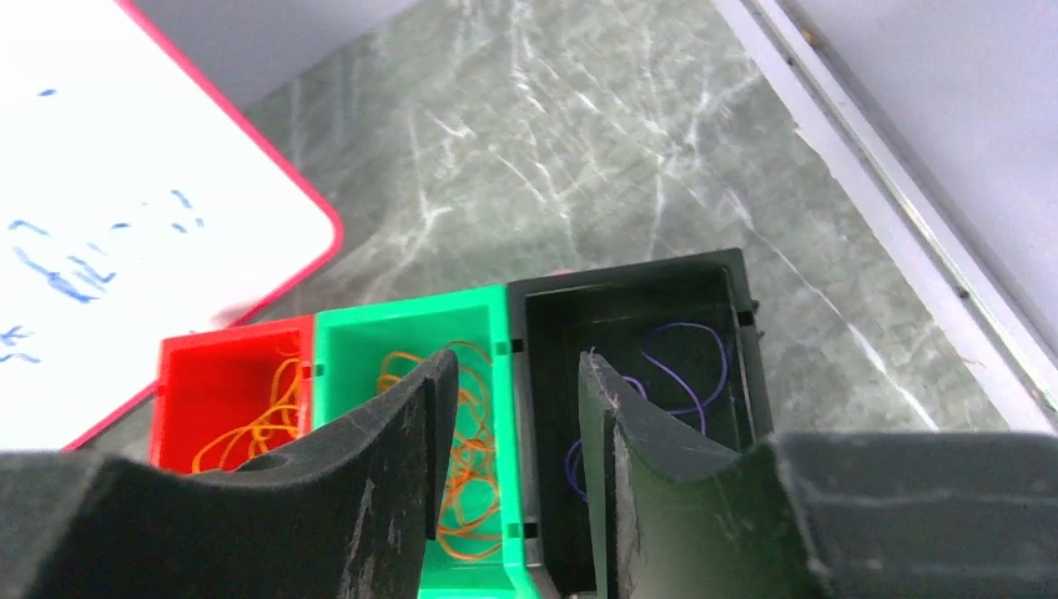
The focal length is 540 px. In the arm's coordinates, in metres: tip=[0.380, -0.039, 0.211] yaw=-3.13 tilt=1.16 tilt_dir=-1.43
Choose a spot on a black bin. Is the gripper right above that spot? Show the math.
Black bin: at (619, 312)
Going straight down, the gripper lands at: (624, 412)
Error right in the image ≈ 0.003 m
Error up in the image ≈ 0.058 m
Image right, in the arm's axes = (cos(yaw), sin(yaw)) = (cos(-3.13), sin(-3.13)) = (-1.000, -0.012)
Image up, in the arm's axes = (-sin(yaw), cos(yaw)) = (0.012, -1.000)
Move = error right · image right + error up · image up = 0.003 · (-1.000, -0.012) + 0.058 · (0.012, -1.000) = (-0.002, -0.058) m
Target = tip + move = (0.380, -0.039) + (-0.002, -0.058) = (0.378, -0.097) m
Distance to move = √((-0.002)² + (-0.058)²) = 0.058 m
Lined up (within 0.02 m)? 0.058 ≥ 0.02, so no
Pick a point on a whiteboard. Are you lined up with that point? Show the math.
Whiteboard: at (166, 225)
Going straight down, the gripper lands at: (624, 412)
Error right in the image ≈ -0.278 m
Error up in the image ≈ 0.116 m
Image right, in the arm's axes = (cos(yaw), sin(yaw)) = (cos(-3.13), sin(-3.13)) = (-1.000, -0.012)
Image up, in the arm's axes = (-sin(yaw), cos(yaw)) = (0.012, -1.000)
Move = error right · image right + error up · image up = -0.278 · (-1.000, -0.012) + 0.116 · (0.012, -1.000) = (0.279, -0.113) m
Target = tip + move = (0.380, -0.039) + (0.279, -0.113) = (0.659, -0.152) m
Distance to move = √(0.279² + (-0.113)²) = 0.301 m
Lined up (within 0.02 m)? 0.301 ≥ 0.02, so no
